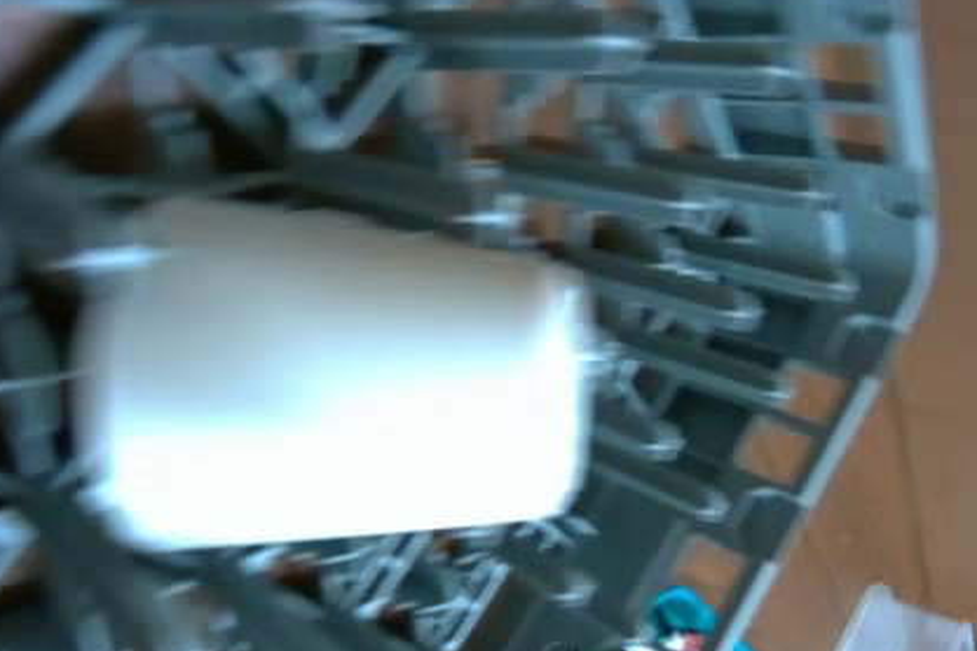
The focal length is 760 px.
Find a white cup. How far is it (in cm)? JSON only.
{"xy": [336, 361], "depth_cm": 13.0}
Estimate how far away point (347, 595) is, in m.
0.26
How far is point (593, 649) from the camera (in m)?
0.32
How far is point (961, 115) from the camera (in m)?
0.42
